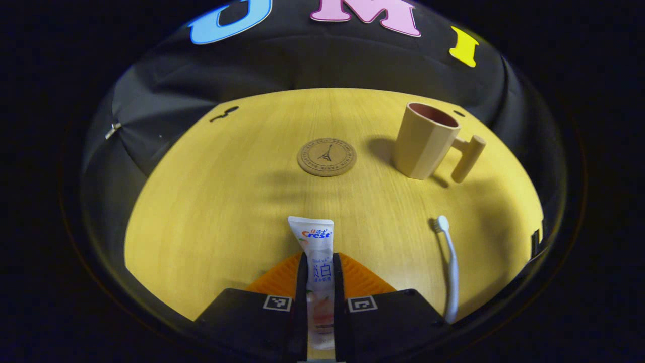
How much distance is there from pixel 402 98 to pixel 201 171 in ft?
2.064

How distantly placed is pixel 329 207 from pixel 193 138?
0.434 metres

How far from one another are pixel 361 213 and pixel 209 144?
350mm

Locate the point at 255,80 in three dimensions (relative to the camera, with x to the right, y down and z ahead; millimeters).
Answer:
(-238, -425, 417)

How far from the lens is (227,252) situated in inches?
5.81

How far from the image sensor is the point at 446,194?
18.9 cm

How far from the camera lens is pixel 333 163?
0.747 ft

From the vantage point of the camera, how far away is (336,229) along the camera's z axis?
168 millimetres

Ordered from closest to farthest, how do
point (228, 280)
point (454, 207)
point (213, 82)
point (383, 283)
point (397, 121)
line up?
point (383, 283), point (228, 280), point (454, 207), point (397, 121), point (213, 82)

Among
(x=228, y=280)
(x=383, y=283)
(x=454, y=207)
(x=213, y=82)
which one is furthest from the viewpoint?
(x=213, y=82)

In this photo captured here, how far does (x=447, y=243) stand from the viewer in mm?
142

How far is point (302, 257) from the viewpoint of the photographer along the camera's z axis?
12.5 cm

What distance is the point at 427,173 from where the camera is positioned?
7.55 inches

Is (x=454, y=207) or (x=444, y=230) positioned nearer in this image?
(x=444, y=230)

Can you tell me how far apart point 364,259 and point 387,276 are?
0.033 metres

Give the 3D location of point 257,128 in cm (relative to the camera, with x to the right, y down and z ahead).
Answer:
(-14.2, -14.3, 31.2)

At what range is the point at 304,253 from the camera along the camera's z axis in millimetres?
131

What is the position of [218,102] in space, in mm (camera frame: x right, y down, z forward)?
(-421, -383, 466)

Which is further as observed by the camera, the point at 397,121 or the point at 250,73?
the point at 250,73

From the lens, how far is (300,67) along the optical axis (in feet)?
1.285

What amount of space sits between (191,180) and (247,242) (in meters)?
0.186

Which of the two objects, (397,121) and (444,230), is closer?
(444,230)

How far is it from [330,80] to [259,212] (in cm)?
53.8
